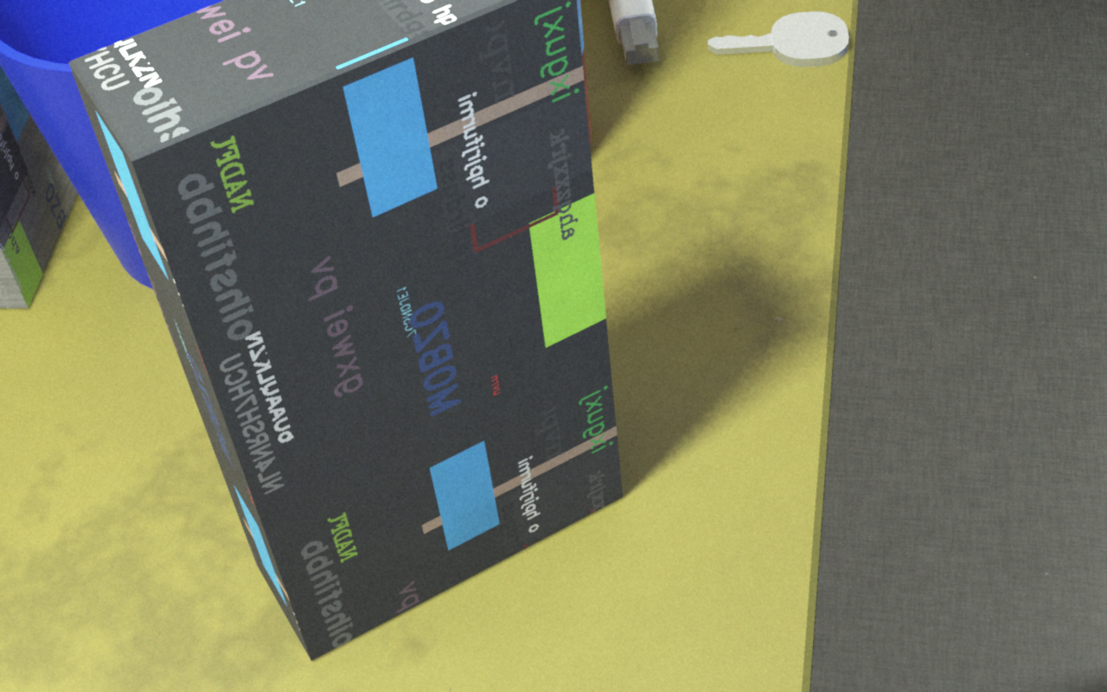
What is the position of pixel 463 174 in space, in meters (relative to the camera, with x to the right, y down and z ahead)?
(-0.020, -0.037, 0.364)

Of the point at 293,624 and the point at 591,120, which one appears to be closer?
the point at 293,624

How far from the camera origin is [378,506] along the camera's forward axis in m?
0.42

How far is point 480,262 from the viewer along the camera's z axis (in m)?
0.38

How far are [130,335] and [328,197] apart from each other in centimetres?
21.0

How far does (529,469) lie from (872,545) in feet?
3.12

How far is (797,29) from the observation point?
60.7 cm

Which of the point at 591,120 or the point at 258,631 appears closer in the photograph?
the point at 258,631

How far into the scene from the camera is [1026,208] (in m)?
1.59

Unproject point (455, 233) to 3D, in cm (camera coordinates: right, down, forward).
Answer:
(-2.2, -2.5, 37.4)

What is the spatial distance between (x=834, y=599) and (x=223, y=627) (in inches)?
36.36

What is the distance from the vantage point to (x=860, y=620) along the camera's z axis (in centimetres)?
130.4

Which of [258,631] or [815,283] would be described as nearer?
[258,631]

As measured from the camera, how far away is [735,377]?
1.648 feet

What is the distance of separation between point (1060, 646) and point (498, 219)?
1012 mm

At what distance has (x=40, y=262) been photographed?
0.56 m

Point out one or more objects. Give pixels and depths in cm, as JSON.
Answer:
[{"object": "box", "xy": [374, 280], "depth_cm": 37.0}, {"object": "key", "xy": [794, 40], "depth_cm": 60.3}]

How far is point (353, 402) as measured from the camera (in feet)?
1.28
